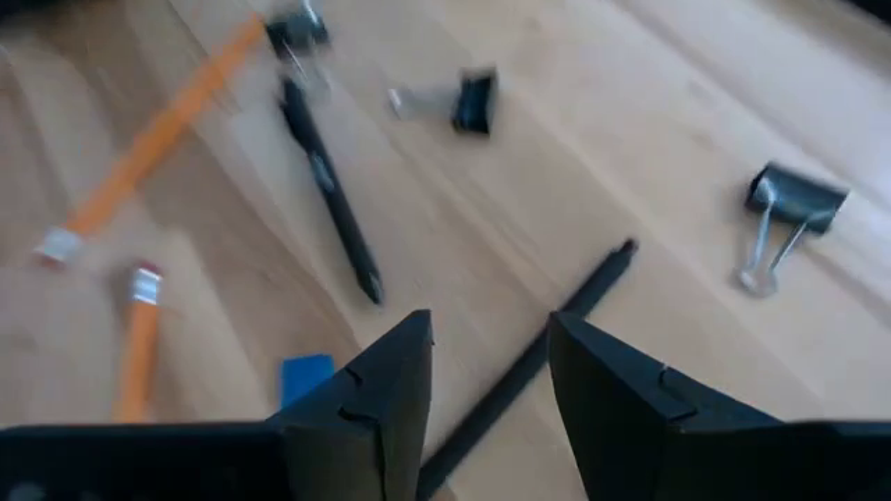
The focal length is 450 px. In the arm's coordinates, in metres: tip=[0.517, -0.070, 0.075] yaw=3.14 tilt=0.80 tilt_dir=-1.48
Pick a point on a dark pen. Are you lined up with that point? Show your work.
Dark pen: at (295, 109)
Where the gripper would land, going straight down: (499, 382)
Error right in the image ≈ -0.103 m
Error up in the image ≈ 0.141 m
Image right, in the arm's axes = (cos(yaw), sin(yaw)) = (cos(3.14), sin(3.14)) = (-1.000, 0.002)
Image up, in the arm's axes = (-sin(yaw), cos(yaw)) = (-0.002, -1.000)
Move = error right × image right + error up × image up = -0.103 × (-1.000, 0.002) + 0.141 × (-0.002, -1.000) = (0.103, -0.141) m
Goal = tip + move = (0.517, -0.070) + (0.103, -0.141) = (0.620, -0.211) m
Length of the move = √(0.103² + (-0.141)²) = 0.175 m
Lined up (within 0.02 m)? 0.175 ≥ 0.02, so no
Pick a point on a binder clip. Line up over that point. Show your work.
Binder clip: at (794, 201)
Where the gripper would land, going straight down: (499, 382)
Error right in the image ≈ 0.132 m
Error up in the image ≈ 0.075 m
Image right, in the arm's axes = (cos(yaw), sin(yaw)) = (cos(3.14), sin(3.14)) = (-1.000, 0.002)
Image up, in the arm's axes = (-sin(yaw), cos(yaw)) = (-0.002, -1.000)
Move = error right × image right + error up × image up = 0.132 × (-1.000, 0.002) + 0.075 × (-0.002, -1.000) = (-0.132, -0.075) m
Goal = tip + move = (0.517, -0.070) + (-0.132, -0.075) = (0.385, -0.145) m
Length of the move = √((-0.132)² + (-0.075)²) = 0.152 m
Lined up already (within 0.02 m)? 0.152 ≥ 0.02, so no
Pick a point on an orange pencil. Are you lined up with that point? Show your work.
Orange pencil: at (141, 350)
Where the gripper would land, going straight down: (499, 382)
Error right in the image ≈ -0.156 m
Error up in the image ≈ 0.015 m
Image right, in the arm's axes = (cos(yaw), sin(yaw)) = (cos(3.14), sin(3.14)) = (-1.000, 0.002)
Image up, in the arm's axes = (-sin(yaw), cos(yaw)) = (-0.002, -1.000)
Move = error right × image right + error up × image up = -0.156 × (-1.000, 0.002) + 0.015 × (-0.002, -1.000) = (0.156, -0.015) m
Goal = tip + move = (0.517, -0.070) + (0.156, -0.015) = (0.673, -0.085) m
Length of the move = √(0.156² + (-0.015)²) = 0.157 m
Lined up (within 0.02 m)? 0.157 ≥ 0.02, so no
